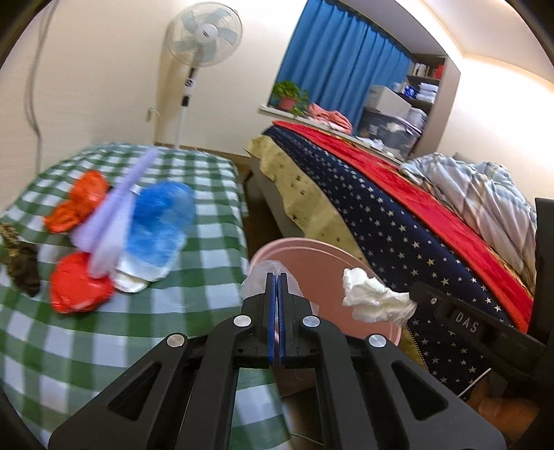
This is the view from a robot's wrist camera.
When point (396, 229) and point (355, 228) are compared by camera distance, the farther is point (355, 228).
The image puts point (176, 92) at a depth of 1180 mm.
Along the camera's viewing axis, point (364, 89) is 2053 mm out.
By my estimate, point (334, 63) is 1834 mm from the camera.
